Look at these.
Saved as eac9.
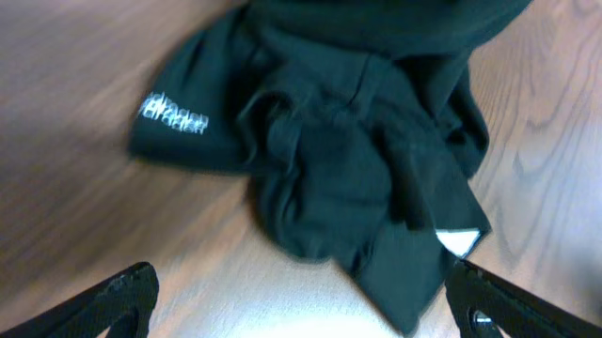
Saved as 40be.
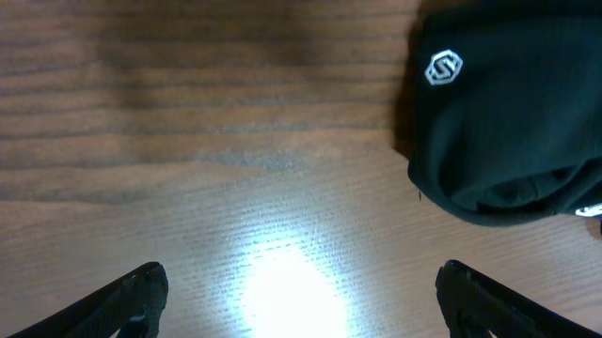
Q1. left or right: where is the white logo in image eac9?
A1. Left.

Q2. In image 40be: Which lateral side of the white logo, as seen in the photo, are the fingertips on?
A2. Left.

